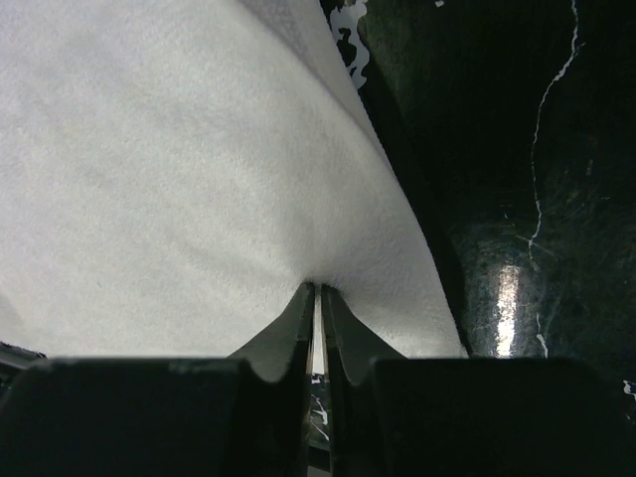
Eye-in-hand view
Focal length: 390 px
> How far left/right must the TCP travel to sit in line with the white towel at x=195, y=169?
4.0 cm left
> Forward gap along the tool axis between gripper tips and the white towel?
1.9 cm
